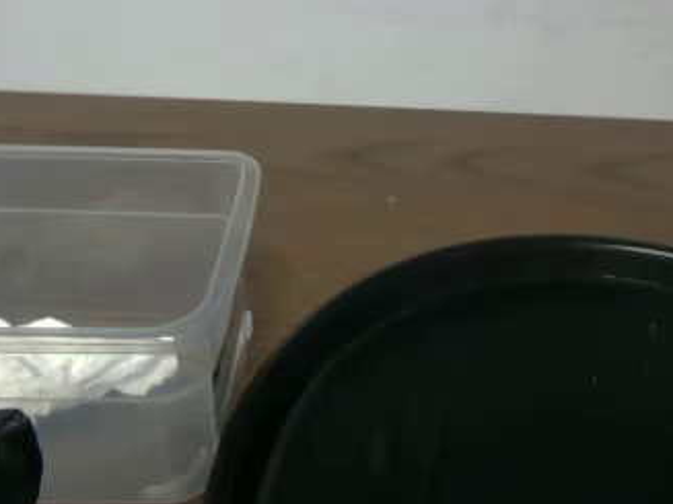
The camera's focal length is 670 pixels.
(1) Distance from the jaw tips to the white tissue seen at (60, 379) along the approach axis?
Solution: 9.7 centimeters.
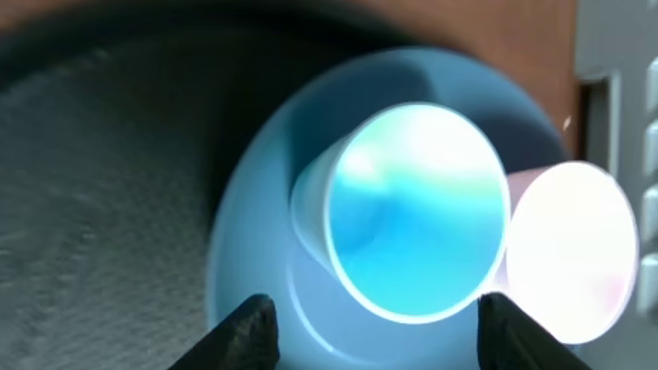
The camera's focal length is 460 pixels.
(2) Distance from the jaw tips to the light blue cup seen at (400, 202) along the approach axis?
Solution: 13.1 centimeters.
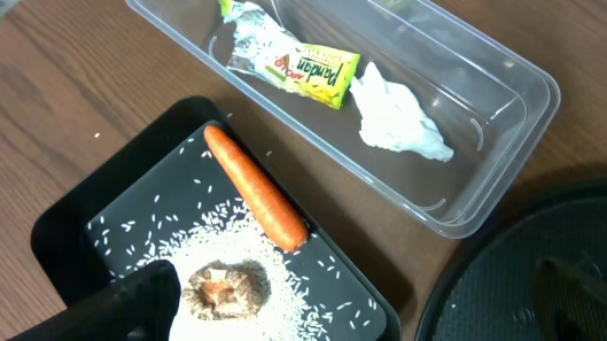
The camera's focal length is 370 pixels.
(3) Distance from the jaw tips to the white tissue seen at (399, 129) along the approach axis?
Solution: 22.1 centimeters.
